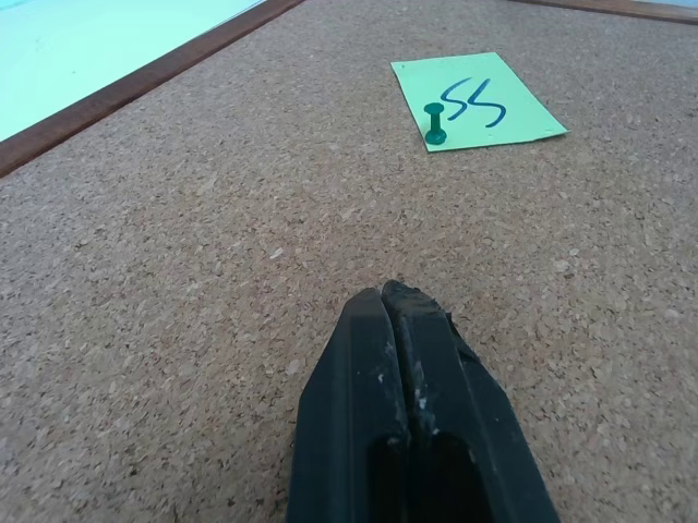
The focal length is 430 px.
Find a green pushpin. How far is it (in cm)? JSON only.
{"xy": [435, 124], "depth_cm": 15.3}
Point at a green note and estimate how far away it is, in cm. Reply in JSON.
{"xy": [480, 101], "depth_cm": 17.3}
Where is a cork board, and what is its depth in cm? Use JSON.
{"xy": [218, 251], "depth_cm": 12.3}
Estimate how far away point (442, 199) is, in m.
0.134
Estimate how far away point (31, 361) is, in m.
0.101
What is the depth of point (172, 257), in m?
0.122
